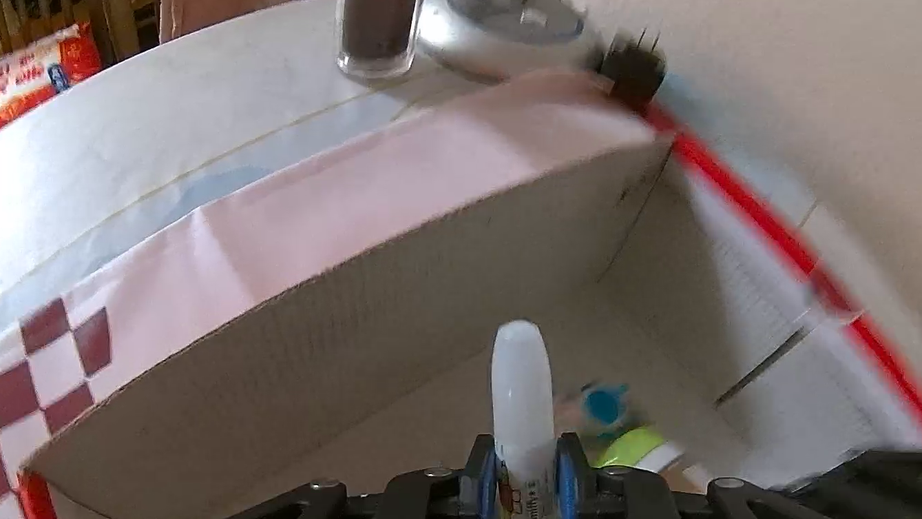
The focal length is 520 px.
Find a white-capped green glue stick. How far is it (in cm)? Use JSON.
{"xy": [521, 382], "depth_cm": 12.6}
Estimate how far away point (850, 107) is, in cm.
41.4
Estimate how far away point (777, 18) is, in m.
0.414
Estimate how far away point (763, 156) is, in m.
0.453
